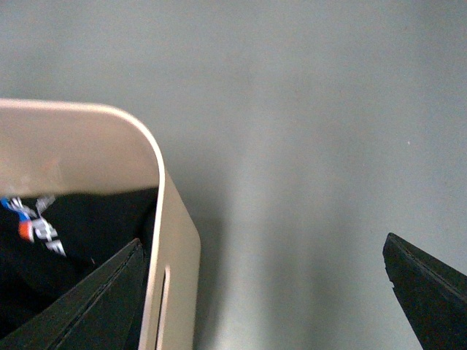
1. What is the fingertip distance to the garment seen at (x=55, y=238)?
30.7 centimetres.
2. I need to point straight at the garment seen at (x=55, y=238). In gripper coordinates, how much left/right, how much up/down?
20.8 centimetres to the left; 15.0 centimetres down.
